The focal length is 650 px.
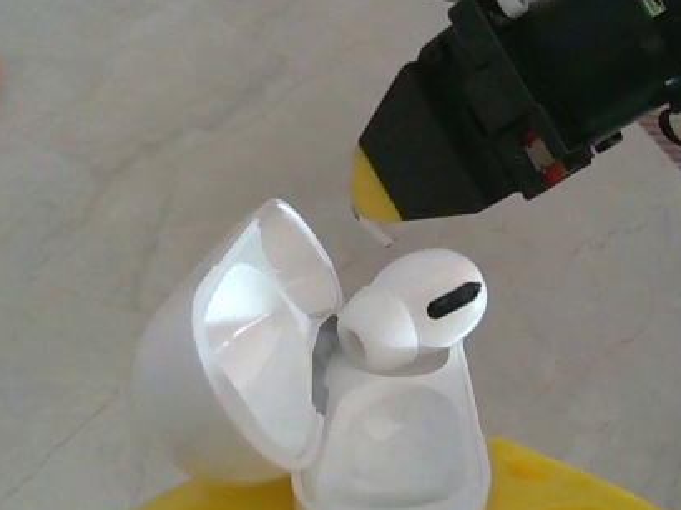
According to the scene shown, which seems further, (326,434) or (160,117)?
(160,117)

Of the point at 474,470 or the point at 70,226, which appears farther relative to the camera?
the point at 70,226

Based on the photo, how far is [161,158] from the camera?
1.090 feet

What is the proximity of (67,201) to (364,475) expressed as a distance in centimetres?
26.4

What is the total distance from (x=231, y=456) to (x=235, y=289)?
0.020 meters

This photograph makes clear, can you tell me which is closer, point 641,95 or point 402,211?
point 641,95

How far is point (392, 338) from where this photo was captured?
3.51 inches

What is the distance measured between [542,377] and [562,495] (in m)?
0.316

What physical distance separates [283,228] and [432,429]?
3.9cm

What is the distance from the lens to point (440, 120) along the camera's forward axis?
0.744 feet

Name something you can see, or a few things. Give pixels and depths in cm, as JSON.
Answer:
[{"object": "white charging case", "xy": [392, 454], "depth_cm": 7.2}]

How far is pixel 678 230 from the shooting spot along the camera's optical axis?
0.517m

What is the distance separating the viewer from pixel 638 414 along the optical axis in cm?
38.6

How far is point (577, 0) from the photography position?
0.677 feet

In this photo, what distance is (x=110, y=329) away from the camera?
277 mm

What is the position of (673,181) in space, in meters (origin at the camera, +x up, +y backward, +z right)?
(0.065, -0.555, 0.295)

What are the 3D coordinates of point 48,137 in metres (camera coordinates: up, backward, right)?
(0.055, -0.311, -0.135)

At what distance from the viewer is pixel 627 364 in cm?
40.4
